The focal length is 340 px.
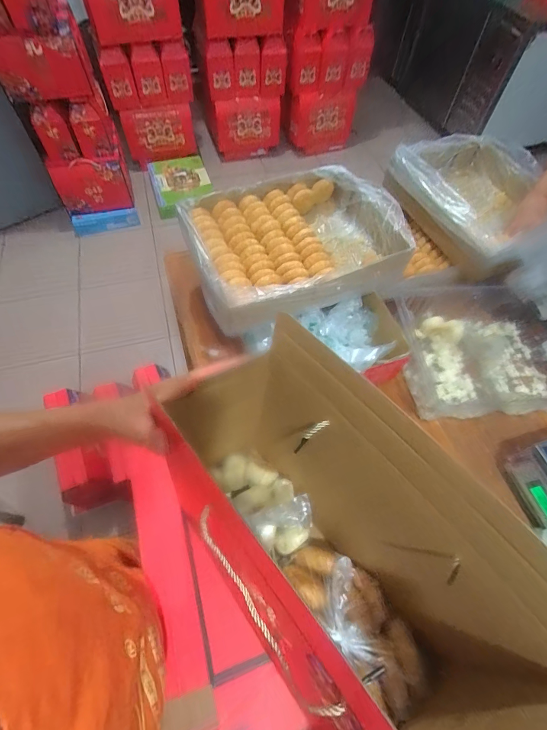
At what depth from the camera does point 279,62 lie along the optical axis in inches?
82.25

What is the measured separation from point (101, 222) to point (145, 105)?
73.9 centimetres

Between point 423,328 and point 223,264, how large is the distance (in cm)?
52.2

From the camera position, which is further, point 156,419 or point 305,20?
point 305,20

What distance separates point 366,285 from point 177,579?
0.667m

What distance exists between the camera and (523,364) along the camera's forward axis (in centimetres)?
86.9

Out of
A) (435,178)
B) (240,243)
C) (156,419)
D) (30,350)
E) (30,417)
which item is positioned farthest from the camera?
(30,350)

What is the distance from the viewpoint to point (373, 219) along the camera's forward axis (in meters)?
0.824

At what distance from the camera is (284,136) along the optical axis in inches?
94.11

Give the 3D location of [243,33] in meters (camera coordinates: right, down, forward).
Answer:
(-0.175, -1.927, 1.993)

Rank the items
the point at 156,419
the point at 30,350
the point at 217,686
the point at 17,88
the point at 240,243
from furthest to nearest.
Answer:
the point at 30,350, the point at 17,88, the point at 240,243, the point at 217,686, the point at 156,419

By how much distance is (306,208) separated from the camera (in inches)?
35.88

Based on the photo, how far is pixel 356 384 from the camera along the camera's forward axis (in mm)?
299

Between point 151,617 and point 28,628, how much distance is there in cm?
22.3

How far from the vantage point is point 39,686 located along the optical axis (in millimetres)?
179

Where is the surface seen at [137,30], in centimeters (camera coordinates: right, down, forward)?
(-69.5, -171.2, 175.6)

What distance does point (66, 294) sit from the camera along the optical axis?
1.892 m

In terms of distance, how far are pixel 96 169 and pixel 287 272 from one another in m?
1.666

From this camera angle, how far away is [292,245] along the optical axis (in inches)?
30.88

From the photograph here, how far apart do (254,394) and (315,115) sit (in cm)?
265.5

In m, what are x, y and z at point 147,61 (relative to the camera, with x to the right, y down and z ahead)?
(-0.679, -1.637, 1.850)

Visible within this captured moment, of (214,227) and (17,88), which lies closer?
(214,227)

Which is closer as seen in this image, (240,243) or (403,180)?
(240,243)
